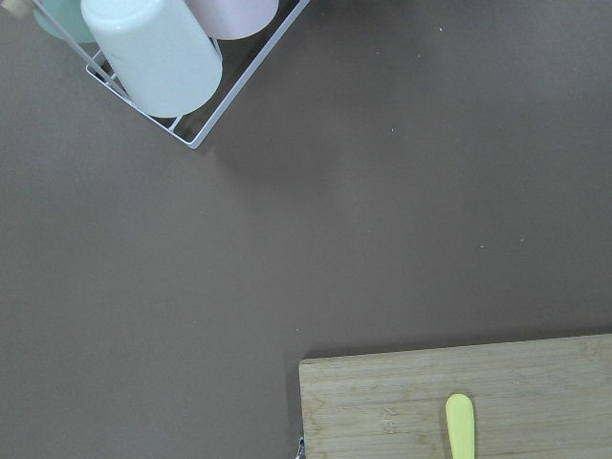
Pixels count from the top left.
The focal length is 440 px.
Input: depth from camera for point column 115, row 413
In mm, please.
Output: ~395 mm
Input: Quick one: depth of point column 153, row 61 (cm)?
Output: ~28.9 cm
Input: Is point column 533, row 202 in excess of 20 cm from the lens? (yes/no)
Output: yes
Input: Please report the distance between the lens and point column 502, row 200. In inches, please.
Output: ~15.9 in
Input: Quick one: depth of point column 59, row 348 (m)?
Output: ~0.404 m
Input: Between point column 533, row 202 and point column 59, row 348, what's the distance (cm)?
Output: ~45.0 cm
